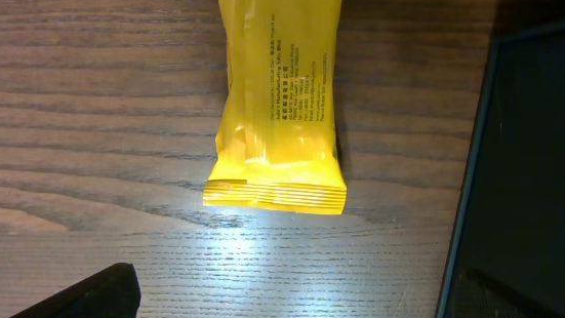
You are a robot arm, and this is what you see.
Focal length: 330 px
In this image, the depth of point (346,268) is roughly 7.1 inches.
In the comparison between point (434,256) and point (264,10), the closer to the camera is point (264,10).
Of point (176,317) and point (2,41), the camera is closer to point (2,41).
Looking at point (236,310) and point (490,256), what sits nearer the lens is point (490,256).
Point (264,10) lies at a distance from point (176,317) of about 6.8 inches.
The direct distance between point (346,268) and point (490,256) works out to 2.8 inches.
